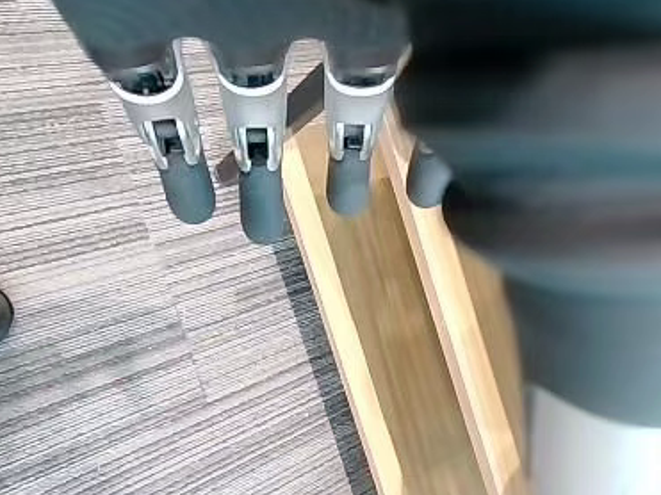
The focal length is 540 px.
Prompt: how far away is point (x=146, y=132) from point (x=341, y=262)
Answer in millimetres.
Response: 438 millimetres

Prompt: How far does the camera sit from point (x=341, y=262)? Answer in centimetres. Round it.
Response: 56 centimetres

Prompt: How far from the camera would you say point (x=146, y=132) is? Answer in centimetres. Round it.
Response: 13 centimetres

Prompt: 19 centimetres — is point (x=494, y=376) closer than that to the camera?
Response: nope

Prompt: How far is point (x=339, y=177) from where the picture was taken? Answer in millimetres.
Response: 165 millimetres

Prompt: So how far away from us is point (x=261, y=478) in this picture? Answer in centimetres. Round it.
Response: 58 centimetres

